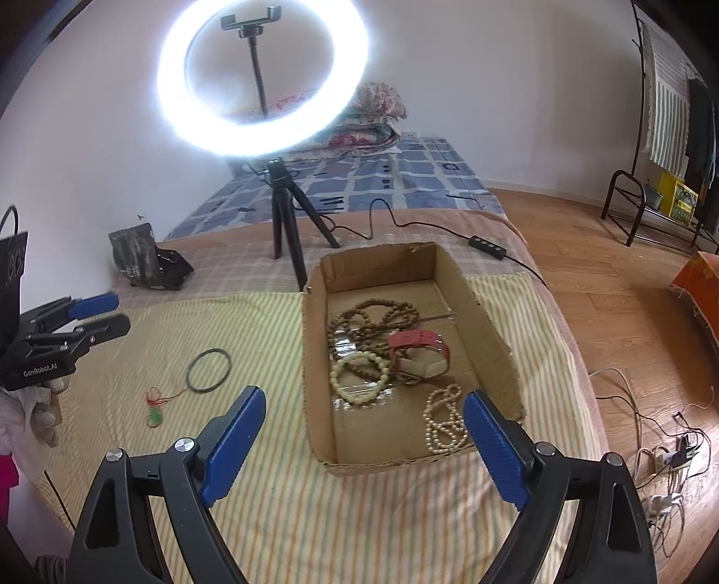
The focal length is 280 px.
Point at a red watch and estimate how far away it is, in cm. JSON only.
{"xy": [408, 339], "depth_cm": 24.9}
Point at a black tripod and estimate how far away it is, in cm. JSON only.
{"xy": [286, 189], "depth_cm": 35.5}
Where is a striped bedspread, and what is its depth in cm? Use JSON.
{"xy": [290, 522], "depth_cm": 18.9}
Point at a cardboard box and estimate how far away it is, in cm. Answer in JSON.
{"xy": [375, 436], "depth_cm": 23.9}
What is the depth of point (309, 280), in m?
0.318
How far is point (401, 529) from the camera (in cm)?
17.8
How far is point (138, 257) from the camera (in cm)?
42.5
